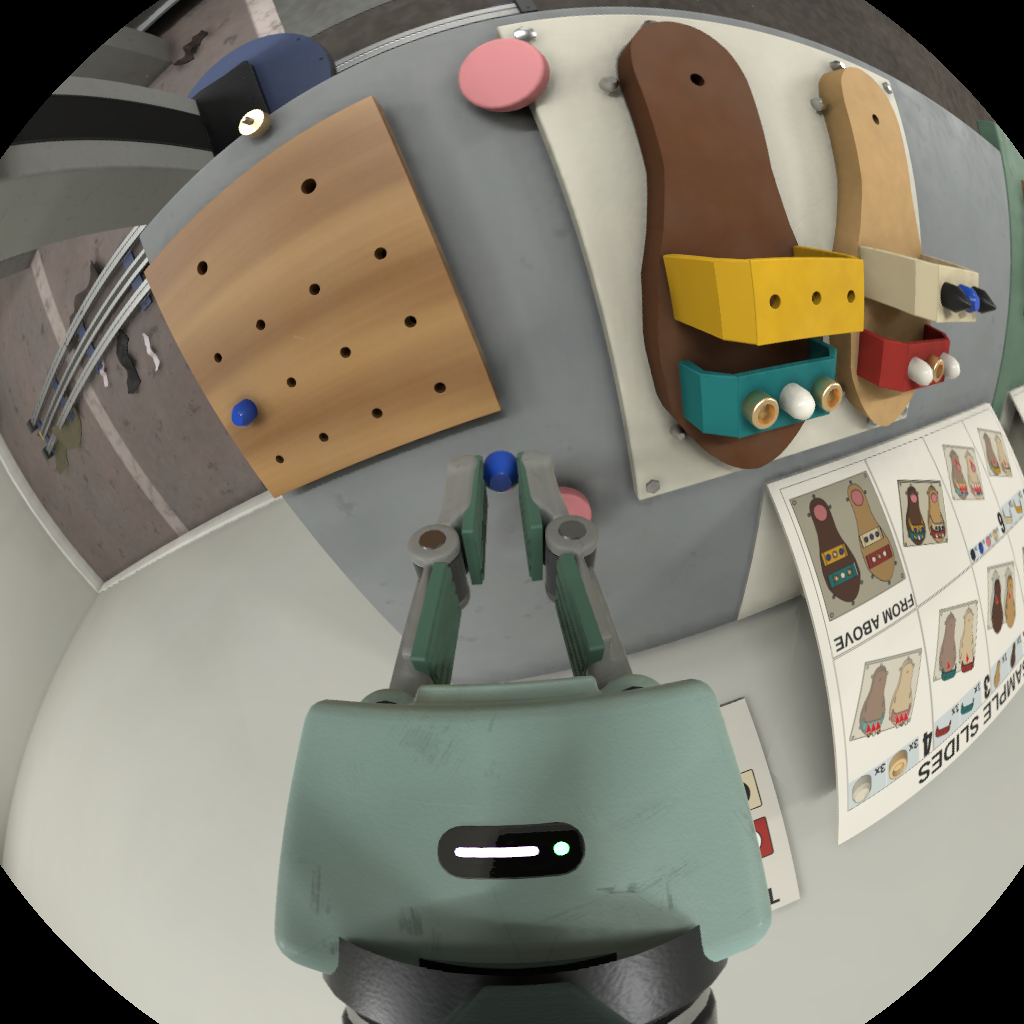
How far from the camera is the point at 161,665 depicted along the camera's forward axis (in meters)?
0.627

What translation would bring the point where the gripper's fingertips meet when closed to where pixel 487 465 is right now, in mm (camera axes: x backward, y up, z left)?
(-2, 13, 6)

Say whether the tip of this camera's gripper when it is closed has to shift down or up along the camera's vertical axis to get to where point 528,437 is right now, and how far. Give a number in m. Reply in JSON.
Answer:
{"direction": "up", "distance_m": 0.039}

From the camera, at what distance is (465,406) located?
0.592ft

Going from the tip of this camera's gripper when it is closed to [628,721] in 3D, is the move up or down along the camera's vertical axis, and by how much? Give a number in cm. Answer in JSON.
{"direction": "down", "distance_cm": 3.5}

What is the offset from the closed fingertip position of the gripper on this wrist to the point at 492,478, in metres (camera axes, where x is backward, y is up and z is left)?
(0.000, 0.008, 0.004)

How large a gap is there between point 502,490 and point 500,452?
0.049 feet

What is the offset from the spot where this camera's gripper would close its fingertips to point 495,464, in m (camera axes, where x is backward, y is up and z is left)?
(0.000, 0.014, 0.003)

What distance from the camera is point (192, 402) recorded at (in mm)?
929

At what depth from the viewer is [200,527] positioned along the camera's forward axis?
48.78 inches

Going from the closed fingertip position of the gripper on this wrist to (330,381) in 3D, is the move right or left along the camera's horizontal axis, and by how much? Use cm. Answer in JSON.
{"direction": "left", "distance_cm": 8.8}

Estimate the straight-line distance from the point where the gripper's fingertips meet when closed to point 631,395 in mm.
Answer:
99

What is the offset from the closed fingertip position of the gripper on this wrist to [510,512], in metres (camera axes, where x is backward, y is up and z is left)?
(-0.108, -0.004, -0.002)

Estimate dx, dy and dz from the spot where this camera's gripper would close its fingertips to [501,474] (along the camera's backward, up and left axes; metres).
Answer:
(0.001, 0.010, 0.000)

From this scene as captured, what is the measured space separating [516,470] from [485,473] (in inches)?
0.45

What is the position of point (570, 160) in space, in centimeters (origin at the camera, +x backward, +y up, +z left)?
(-10.9, 15.1, -2.5)

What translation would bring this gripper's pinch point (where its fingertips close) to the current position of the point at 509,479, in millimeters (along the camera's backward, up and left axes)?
(0, 8, -3)

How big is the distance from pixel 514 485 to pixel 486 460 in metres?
0.014

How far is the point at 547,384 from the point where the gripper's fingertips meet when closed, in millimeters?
87

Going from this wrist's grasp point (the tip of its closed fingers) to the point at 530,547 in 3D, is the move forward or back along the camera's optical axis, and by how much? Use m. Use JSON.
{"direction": "back", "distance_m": 0.024}
